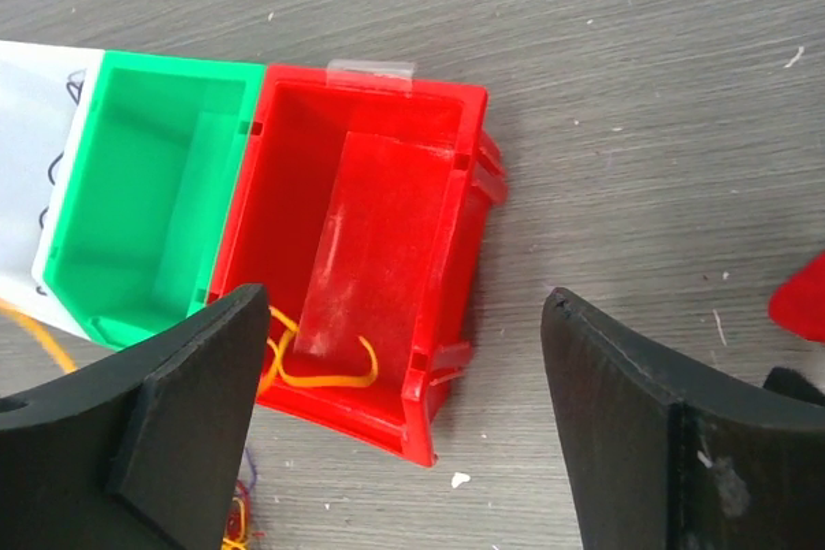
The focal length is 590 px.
**Which half of the picture would contain the white bin located at (19, 111), right or left, after a flip that keeps the top and bottom edges where they are?
A. left B. right**
B.

**Would cropping away the left half of the photo leave the white bin located at (19, 111) in it?
A. no B. yes**
A.

